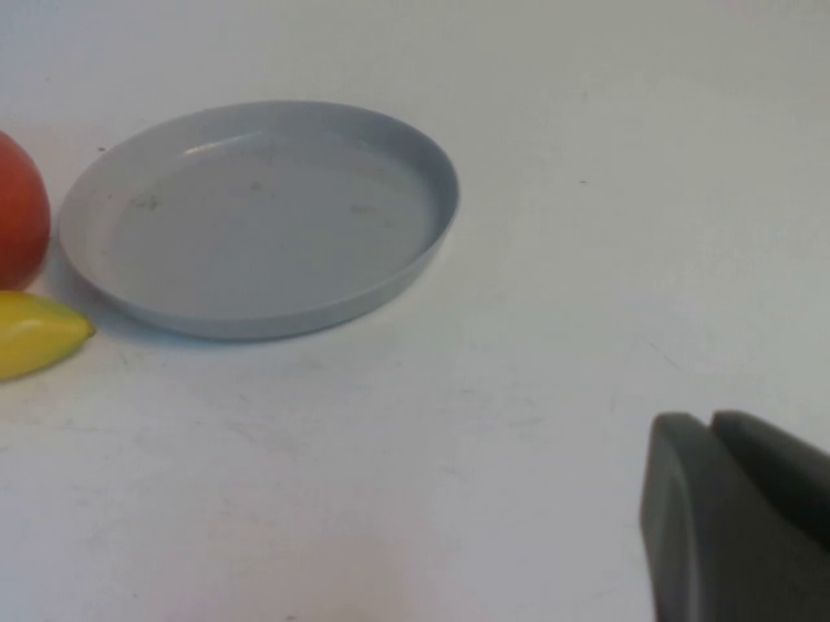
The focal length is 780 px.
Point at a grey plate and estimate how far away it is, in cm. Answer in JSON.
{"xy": [261, 214], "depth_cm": 38.4}
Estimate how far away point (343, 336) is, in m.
0.321
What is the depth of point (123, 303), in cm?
31.9
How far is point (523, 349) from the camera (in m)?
0.316
